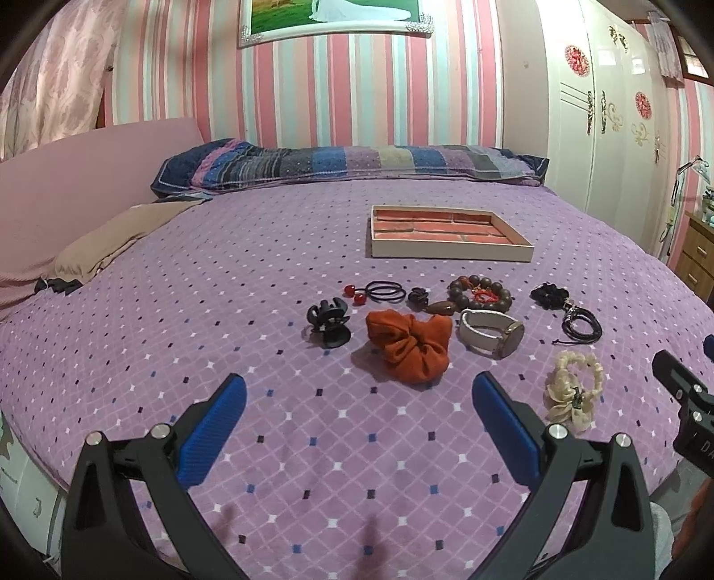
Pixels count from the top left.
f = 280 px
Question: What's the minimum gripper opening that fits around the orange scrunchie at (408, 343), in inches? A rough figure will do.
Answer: Approximately 3 in.

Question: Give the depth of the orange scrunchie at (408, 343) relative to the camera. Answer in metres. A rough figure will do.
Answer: It's about 0.26 m away.

